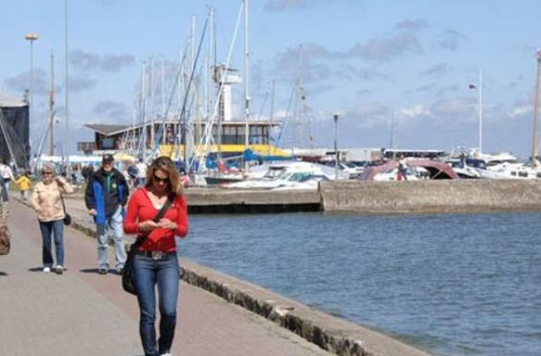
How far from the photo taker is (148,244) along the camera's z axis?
8.68 metres

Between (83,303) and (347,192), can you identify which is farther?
(347,192)

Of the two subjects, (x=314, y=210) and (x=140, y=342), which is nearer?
(x=140, y=342)

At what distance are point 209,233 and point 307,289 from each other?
61.2 ft

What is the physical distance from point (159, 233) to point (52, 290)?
6.41 meters

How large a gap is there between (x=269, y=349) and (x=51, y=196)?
729cm

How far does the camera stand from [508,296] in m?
19.4

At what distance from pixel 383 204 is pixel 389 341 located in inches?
1552

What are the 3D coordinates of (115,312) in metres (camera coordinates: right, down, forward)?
(-1.75, 1.53, 12.36)

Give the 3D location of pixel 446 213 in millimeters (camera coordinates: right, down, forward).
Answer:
(8005, 1622, 49594)

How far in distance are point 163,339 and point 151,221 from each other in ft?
3.23

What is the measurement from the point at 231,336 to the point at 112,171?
5966 millimetres

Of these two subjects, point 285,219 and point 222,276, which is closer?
point 222,276

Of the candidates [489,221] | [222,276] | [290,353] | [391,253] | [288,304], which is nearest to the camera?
[290,353]

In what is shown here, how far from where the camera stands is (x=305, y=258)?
27972 millimetres

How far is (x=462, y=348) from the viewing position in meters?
13.6

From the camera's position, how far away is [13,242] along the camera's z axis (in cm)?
2315

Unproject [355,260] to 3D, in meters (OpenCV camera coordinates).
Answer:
(2.14, 2.06, 27.41)

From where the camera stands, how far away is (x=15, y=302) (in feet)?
44.1

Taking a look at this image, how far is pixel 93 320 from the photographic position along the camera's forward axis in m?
11.8

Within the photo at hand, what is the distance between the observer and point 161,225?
8571 millimetres

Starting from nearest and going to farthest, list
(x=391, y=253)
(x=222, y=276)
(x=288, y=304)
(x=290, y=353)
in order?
(x=290, y=353), (x=288, y=304), (x=222, y=276), (x=391, y=253)

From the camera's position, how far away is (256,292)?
43.4ft
